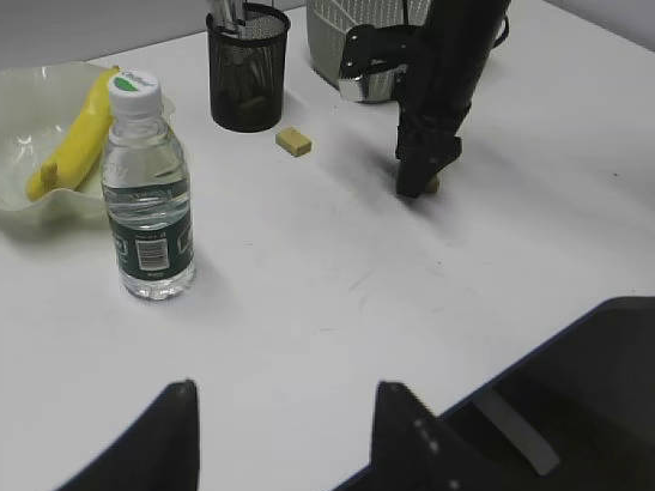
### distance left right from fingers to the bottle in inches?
left by 3.3

